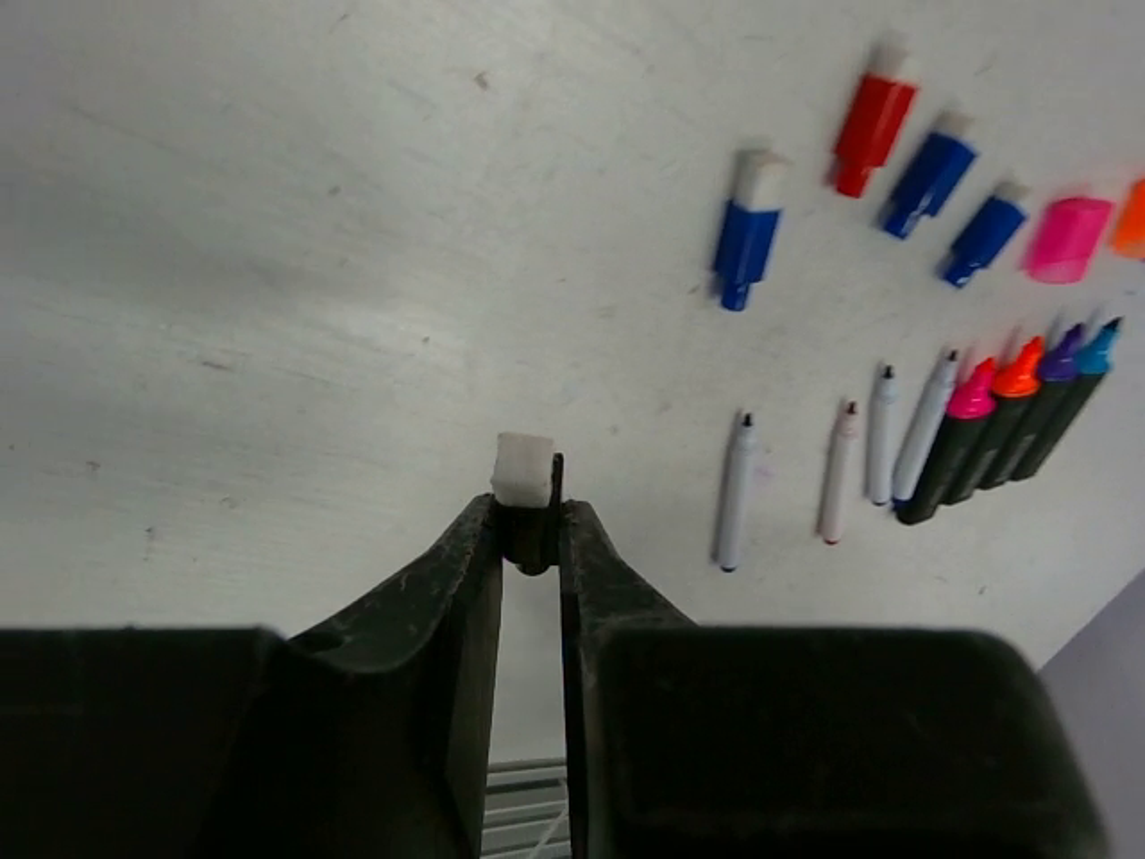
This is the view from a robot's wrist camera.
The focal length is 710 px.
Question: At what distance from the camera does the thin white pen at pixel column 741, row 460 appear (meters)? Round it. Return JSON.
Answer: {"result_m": 0.28}

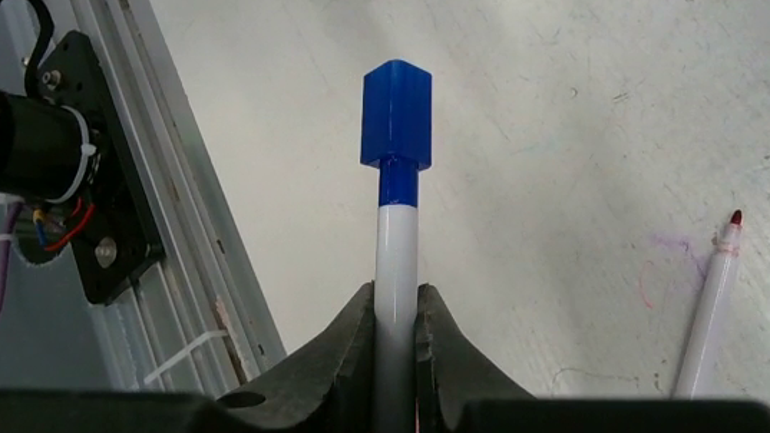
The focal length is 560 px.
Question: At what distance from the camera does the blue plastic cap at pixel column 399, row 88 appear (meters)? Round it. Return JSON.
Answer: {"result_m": 0.12}

